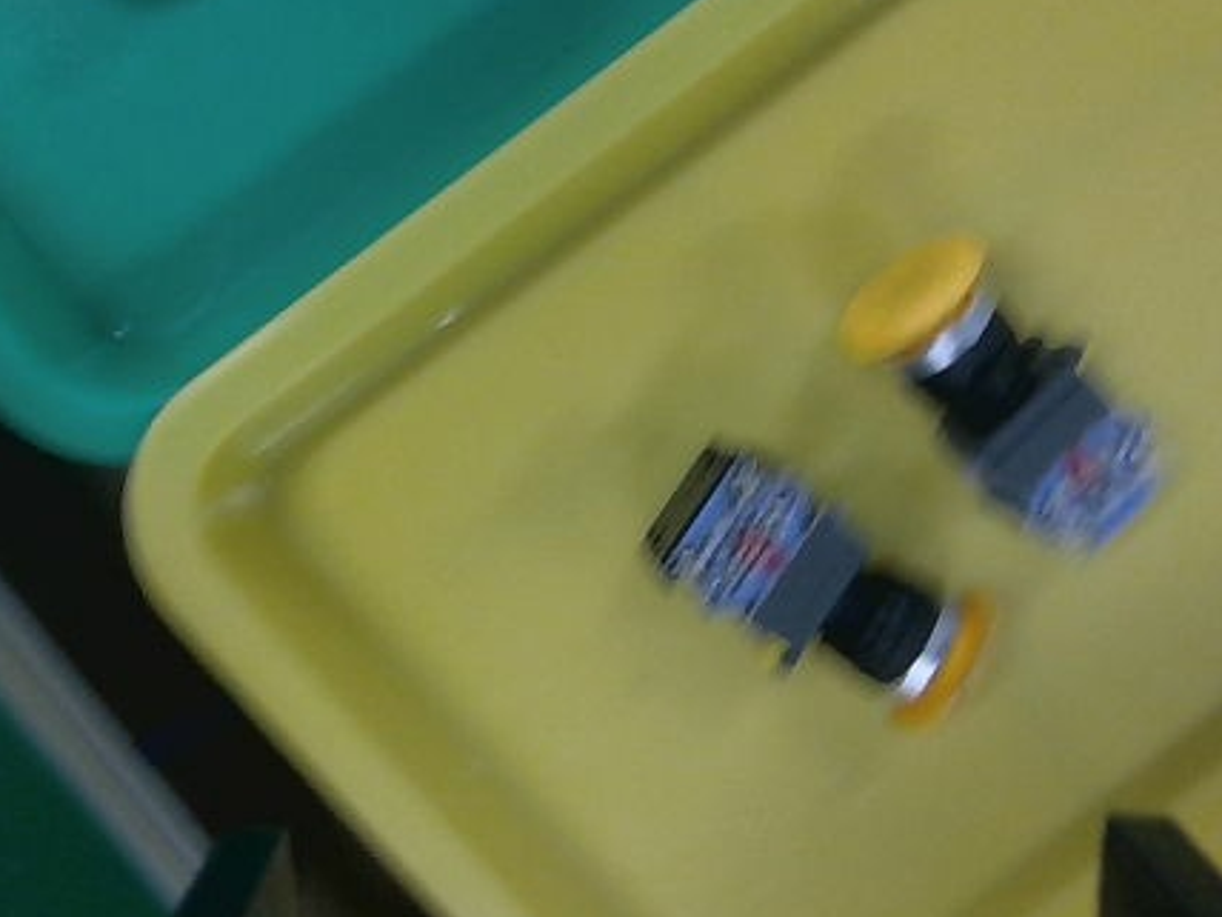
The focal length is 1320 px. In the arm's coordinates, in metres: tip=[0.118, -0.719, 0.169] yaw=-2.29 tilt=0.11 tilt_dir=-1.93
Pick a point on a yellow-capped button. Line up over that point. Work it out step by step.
Yellow-capped button: pixel (906, 307)
Going straight down, the gripper lands at: (577, 585)
Gap right in the picture ≈ 0.077 m
Gap up in the picture ≈ 0.066 m
Picture right, in the arm's axes = (cos(yaw), sin(yaw)) = (cos(-2.29), sin(-2.29)) = (-0.659, -0.752)
Picture up, in the arm's axes = (-sin(yaw), cos(yaw)) = (0.752, -0.659)
Move = gap right × picture right + gap up × picture up = 0.077 × (-0.659, -0.752) + 0.066 × (0.752, -0.659) = (-0.001, -0.101) m
Goal = tip + move = (0.118, -0.719) + (-0.001, -0.101) = (0.117, -0.820) m
Distance to move = √((-0.001)² + (-0.101)²) = 0.101 m
Lined up to begin with (within 0.02 m)? 0.101 ≥ 0.02, so no
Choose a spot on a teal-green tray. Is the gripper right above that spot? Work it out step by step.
Teal-green tray: pixel (92, 175)
Going straight down, the gripper lands at: (577, 585)
Gap right in the picture ≈ -0.108 m
Gap up in the picture ≈ 0.098 m
Picture right, in the arm's axes = (cos(yaw), sin(yaw)) = (cos(-2.29), sin(-2.29)) = (-0.659, -0.752)
Picture up, in the arm's axes = (-sin(yaw), cos(yaw)) = (0.752, -0.659)
Move = gap right × picture right + gap up × picture up = -0.108 × (-0.659, -0.752) + 0.098 × (0.752, -0.659) = (0.145, 0.017) m
Goal = tip + move = (0.118, -0.719) + (0.145, 0.017) = (0.263, -0.702) m
Distance to move = √(0.145² + 0.017²) = 0.146 m
Lined up (within 0.02 m)? 0.146 ≥ 0.02, so no
